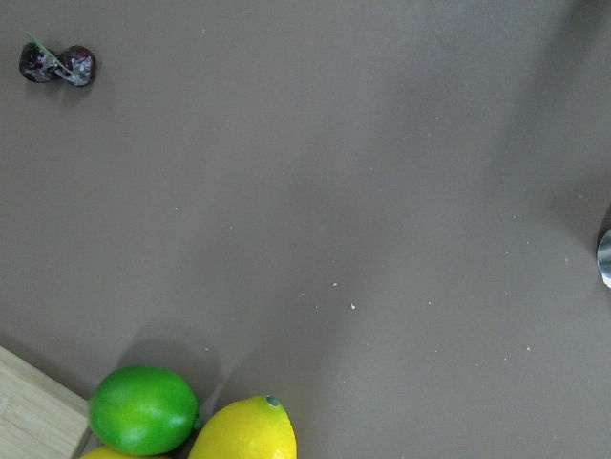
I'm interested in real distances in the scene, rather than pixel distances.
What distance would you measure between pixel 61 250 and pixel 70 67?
0.129m

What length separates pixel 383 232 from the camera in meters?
0.300

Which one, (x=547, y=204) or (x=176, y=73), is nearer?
(x=547, y=204)

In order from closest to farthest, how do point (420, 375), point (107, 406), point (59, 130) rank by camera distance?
point (107, 406) < point (420, 375) < point (59, 130)

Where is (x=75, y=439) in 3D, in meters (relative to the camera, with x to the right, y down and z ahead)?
(-0.161, 0.147, 0.306)

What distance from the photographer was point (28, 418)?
30.8cm

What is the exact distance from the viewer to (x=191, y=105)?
1.022ft

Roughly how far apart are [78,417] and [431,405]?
0.243 metres

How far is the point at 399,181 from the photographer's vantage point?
0.978ft

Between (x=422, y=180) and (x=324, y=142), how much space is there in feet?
0.233

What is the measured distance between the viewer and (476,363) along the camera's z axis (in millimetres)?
295

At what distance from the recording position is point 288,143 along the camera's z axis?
1.001 ft

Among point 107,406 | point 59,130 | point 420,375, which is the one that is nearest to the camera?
point 107,406

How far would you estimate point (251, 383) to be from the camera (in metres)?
0.310

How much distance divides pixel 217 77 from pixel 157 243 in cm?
12.4

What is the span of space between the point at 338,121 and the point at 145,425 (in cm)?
22.9

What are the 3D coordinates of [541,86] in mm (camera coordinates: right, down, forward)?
(154, -93, 288)

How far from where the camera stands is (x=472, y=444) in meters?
0.296

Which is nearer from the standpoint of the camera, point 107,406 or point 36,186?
point 107,406

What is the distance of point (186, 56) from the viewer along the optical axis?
0.311 meters

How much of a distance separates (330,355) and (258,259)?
0.272 ft

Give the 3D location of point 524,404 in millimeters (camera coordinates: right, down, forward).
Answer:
(145, 117, 292)
